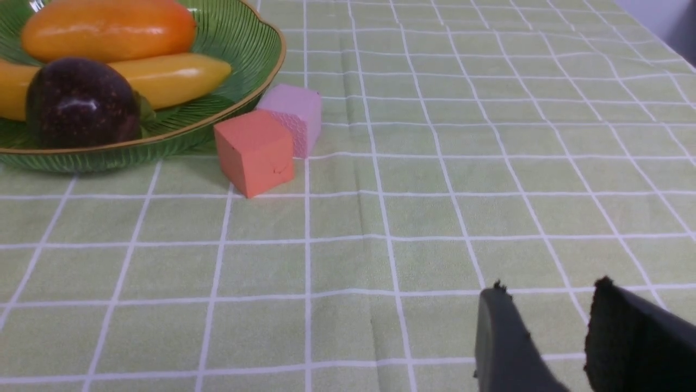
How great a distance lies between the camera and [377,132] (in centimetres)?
36.9

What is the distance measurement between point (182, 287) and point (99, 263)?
0.159 feet

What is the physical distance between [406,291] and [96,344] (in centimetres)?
15.4

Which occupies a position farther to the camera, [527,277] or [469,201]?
[469,201]

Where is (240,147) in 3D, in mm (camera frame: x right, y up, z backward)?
(-69, 34, -287)

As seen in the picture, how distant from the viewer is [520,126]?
390mm

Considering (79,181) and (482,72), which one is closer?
(79,181)

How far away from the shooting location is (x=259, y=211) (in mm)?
301

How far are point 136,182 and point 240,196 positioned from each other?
66 millimetres

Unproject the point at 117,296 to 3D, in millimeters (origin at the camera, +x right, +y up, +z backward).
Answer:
(-122, -47, -251)

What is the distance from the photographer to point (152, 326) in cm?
24.1

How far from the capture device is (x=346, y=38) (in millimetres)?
478

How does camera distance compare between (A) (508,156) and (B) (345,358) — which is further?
(A) (508,156)

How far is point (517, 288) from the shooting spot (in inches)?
10.87

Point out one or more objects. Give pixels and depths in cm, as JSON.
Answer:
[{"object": "plate", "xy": [234, 32], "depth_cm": 42.4}]

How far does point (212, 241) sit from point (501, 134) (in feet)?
0.754

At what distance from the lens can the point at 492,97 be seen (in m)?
0.419

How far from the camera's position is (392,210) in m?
0.311
